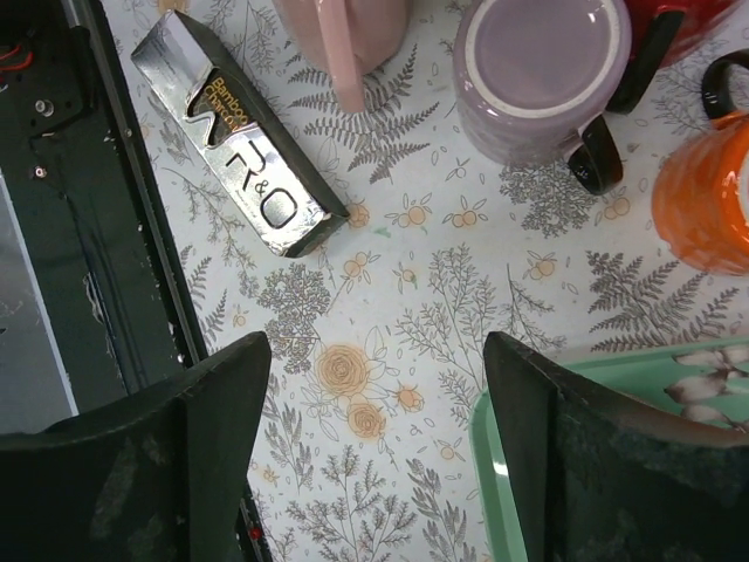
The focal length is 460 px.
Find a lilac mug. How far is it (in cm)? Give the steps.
Pixel: (540, 64)
Edge pixels: (458, 97), (611, 97)
Size in the image = 611 - 458 = 153 px
Real size ≈ 7.3 cm
Distance from the camera = focal length * real size / size in the image = 460 * 7.3 / 153 = 21.9 cm
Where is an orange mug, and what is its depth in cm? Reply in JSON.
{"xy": [700, 192], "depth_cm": 22.4}
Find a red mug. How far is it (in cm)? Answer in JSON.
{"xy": [670, 28], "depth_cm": 21.7}
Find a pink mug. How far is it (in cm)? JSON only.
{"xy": [346, 38], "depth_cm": 24.3}
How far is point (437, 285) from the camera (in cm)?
32.5
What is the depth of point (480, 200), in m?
0.313
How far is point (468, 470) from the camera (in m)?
0.331
